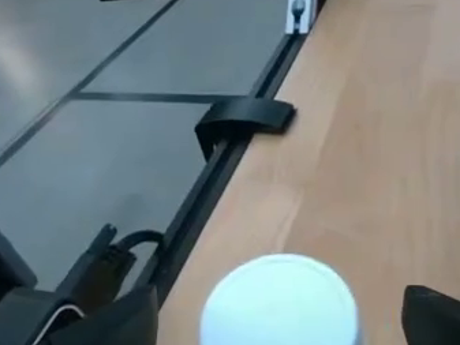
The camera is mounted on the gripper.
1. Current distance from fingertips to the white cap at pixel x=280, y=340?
1.9 centimeters.
